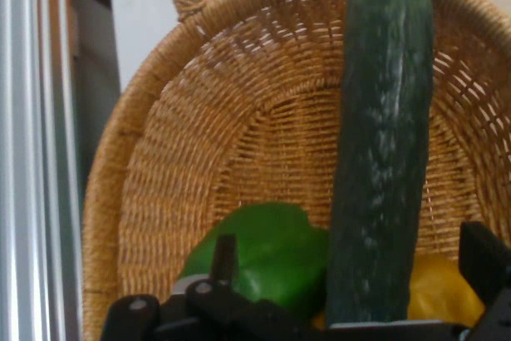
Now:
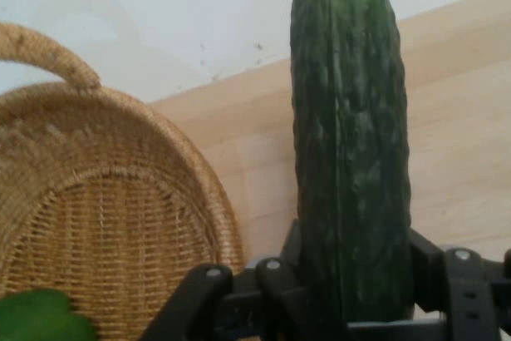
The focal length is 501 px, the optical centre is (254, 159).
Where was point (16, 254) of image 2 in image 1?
[222, 181]
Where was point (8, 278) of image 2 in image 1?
[215, 206]
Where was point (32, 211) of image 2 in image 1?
[238, 134]
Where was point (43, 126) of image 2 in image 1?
[260, 32]
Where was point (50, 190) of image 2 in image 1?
[256, 110]
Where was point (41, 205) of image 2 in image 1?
[247, 126]
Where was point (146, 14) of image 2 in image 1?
out of view
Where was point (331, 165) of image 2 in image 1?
moved
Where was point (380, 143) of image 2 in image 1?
moved
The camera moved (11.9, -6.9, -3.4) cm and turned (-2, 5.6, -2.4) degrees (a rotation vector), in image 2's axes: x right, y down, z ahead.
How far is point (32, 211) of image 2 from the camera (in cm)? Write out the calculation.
Match in image 1: (238, 134)
Lens distortion: small
Without the rotation = (238, 134) rotated by (2, -5.6, 2.4) degrees = (190, 114)
Disparity in x = 190 - 32 = 158 px
Pixels from centre = 190 - 254 = -64 px
Depth = (focal length * move right - pixels from centre * move ahead) / disparity = (501 * 11.9 - (-64) * (-3.4)) / 158 = (5961.9 - 217.6) / 158 = 5744.3 / 158 = 36.4 cm
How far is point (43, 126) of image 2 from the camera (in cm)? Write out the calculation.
Match in image 1: (260, 32)
Lens distortion: small
Without the rotation = (260, 32) rotated by (2, -5.6, 2.4) degrees = (217, 12)
Disparity in x = 217 - 43 = 174 px
Pixels from centre = 217 - 254 = -37 px
Depth = (focal length * move right - pixels from centre * move ahead) / disparity = (501 * 11.9 - (-37) * (-3.4)) / 174 = (5961.9 - 125.8) / 174 = 5836.1 / 174 = 33.5 cm
